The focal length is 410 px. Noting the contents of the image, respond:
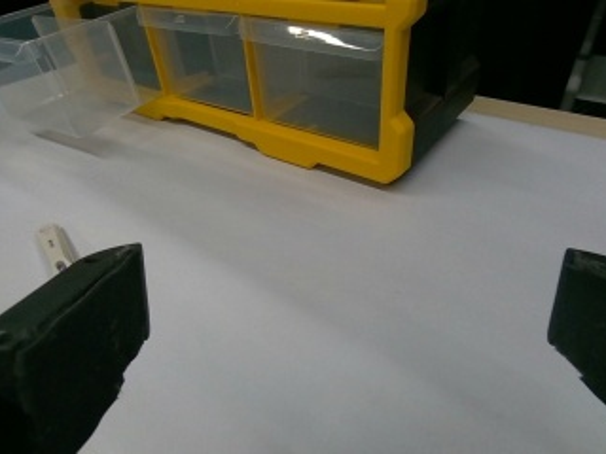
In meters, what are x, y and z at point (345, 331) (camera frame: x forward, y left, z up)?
(0.205, -0.021, -0.052)

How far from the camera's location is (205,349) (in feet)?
0.67

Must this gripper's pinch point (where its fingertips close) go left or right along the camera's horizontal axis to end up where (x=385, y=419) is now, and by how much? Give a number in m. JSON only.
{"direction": "right", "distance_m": 0.024}

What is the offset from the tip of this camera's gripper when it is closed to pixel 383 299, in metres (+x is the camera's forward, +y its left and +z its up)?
(0.107, -0.033, -0.032)

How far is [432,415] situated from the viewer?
0.17 metres

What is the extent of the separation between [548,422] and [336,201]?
177 millimetres

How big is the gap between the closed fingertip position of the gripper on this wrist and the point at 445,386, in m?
0.11

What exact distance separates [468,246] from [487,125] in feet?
0.55

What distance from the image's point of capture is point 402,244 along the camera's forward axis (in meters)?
0.25

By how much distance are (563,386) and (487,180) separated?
163mm

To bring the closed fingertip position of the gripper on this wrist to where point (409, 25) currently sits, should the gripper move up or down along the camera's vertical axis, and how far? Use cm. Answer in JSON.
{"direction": "up", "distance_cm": 12.1}

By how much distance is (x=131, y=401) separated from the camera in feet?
0.60

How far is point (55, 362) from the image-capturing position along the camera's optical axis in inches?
2.41

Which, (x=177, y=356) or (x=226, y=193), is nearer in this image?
(x=177, y=356)

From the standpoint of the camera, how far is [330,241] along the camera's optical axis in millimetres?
259

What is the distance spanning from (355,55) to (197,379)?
7.97 inches

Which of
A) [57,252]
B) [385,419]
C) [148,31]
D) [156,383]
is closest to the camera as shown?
[385,419]

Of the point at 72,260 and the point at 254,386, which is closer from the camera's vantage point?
the point at 254,386

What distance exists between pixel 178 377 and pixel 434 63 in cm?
25.7

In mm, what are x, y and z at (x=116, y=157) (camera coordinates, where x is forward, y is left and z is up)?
(366, 165, 61)

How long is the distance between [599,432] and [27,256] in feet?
1.06

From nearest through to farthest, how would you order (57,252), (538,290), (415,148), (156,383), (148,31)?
(156,383) → (538,290) → (57,252) → (415,148) → (148,31)

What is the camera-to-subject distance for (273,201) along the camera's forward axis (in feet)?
0.97

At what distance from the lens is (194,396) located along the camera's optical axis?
18.4 cm

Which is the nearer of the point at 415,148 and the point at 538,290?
the point at 538,290

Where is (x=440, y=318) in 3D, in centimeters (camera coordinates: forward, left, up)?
(20.7, -6.9, -4.6)

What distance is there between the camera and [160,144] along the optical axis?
381 mm
